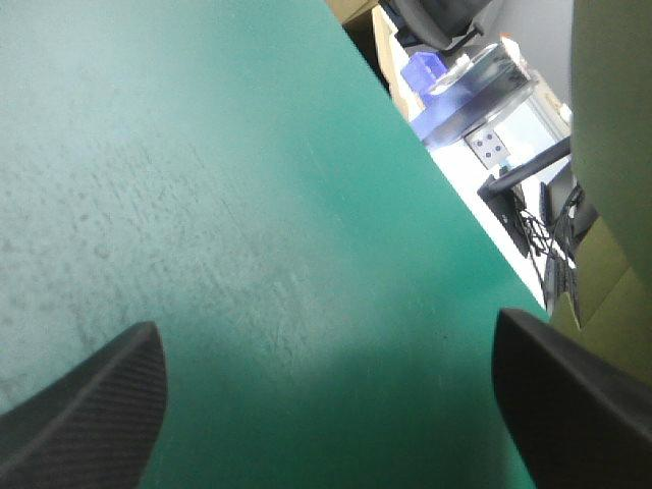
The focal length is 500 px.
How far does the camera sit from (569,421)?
0.286 feet

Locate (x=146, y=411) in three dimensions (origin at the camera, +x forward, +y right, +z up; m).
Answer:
(0.108, -0.037, -0.041)

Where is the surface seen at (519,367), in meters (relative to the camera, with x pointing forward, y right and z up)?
(0.105, 0.041, -0.031)

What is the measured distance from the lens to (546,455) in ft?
0.32

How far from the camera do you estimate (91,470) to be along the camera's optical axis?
0.09 metres

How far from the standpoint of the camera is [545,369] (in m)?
0.10

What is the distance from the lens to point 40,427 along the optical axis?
7.4 centimetres

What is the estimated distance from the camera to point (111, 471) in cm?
9.3

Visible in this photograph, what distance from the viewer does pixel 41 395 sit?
0.09 m

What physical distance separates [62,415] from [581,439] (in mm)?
83

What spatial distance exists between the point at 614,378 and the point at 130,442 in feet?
0.29

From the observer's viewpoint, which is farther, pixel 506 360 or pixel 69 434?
pixel 506 360

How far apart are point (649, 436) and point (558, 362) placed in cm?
2.3

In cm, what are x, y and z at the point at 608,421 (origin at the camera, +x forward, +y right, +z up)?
(7.6, 4.3, -3.0)

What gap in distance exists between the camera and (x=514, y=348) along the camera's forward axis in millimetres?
107

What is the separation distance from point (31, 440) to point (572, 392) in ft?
0.28

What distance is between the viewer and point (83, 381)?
0.09 metres

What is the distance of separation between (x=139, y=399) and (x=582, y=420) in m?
0.08

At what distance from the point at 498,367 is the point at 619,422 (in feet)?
0.14
